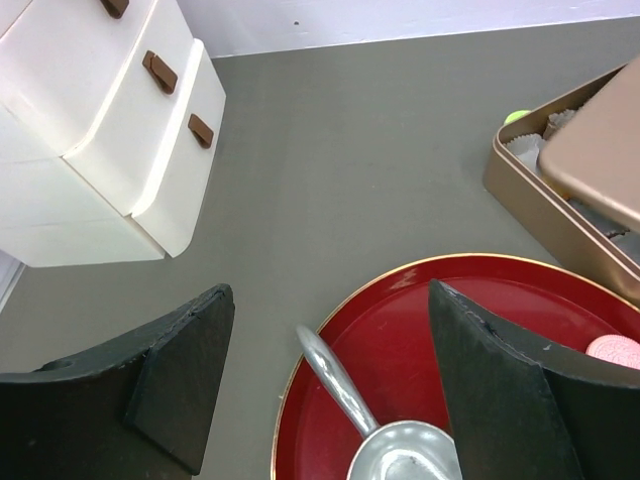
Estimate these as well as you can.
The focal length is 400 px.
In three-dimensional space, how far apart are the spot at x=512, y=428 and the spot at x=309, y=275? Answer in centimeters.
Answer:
30.0
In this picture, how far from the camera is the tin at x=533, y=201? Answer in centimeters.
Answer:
33.1
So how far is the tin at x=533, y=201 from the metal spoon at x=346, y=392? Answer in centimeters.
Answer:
22.3
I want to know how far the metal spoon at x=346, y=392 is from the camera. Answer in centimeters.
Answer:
27.0
